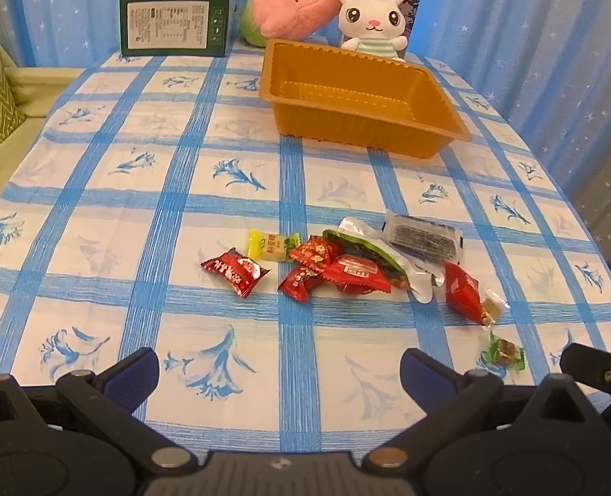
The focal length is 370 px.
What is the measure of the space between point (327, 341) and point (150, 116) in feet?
1.22

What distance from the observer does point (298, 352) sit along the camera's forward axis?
0.888 ft

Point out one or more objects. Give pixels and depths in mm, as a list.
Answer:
- pink plush (295, 10): 614 mm
- green box (174, 25): 548 mm
- dark biscuit pack (424, 238): 348 mm
- empty orange tray (439, 97): 501 mm
- white bunny plush (372, 20): 564 mm
- green-wrapped candy (505, 352): 283 mm

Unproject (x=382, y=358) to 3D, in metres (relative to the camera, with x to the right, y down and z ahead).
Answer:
(0.062, 0.086, 0.279)

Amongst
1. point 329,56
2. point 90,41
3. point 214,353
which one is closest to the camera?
point 214,353

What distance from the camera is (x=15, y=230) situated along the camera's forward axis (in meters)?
0.29

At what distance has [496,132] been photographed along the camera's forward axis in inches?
23.84

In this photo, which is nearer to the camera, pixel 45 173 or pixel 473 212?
pixel 45 173

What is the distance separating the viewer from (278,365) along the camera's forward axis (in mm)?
261

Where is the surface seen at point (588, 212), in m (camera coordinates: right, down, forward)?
(1.064, -0.144, 1.083)

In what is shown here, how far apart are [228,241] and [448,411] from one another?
0.28 metres

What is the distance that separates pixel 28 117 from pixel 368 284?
1.32 m

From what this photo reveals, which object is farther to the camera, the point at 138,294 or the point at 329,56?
the point at 329,56

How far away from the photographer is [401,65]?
0.54 m

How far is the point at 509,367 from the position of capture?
0.945ft

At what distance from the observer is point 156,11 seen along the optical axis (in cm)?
52.2

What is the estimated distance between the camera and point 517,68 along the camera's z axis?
31.54 inches

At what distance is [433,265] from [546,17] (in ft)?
2.80
